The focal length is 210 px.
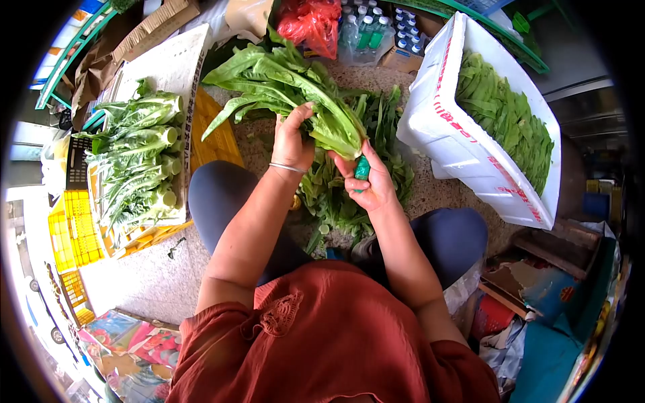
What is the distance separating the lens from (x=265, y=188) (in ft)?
0.93

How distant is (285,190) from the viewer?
29.4 cm

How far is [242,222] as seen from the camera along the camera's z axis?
279 millimetres

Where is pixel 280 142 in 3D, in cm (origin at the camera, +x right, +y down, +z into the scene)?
(-6.0, -9.5, 27.3)

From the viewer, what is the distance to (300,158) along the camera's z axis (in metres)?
0.30

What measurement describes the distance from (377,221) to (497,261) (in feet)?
2.95

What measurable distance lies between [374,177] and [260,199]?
0.604 feet

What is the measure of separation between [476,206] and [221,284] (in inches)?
40.38

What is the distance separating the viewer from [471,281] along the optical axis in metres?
0.71

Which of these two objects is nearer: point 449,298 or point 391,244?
point 391,244

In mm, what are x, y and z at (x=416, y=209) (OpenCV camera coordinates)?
(371, -6, 767)

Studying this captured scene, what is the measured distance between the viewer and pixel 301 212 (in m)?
0.72

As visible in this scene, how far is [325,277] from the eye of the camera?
0.969ft

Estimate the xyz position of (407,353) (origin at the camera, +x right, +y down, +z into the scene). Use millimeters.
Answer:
(84, 144, 159)

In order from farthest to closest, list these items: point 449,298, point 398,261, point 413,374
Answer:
point 449,298
point 398,261
point 413,374

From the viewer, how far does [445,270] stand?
324mm

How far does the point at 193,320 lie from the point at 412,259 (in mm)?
337

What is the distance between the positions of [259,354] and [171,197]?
0.33 m

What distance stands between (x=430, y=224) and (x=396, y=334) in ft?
0.87

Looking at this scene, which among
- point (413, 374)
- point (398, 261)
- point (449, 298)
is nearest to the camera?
point (413, 374)

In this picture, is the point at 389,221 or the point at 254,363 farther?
the point at 389,221

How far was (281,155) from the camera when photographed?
0.28 metres
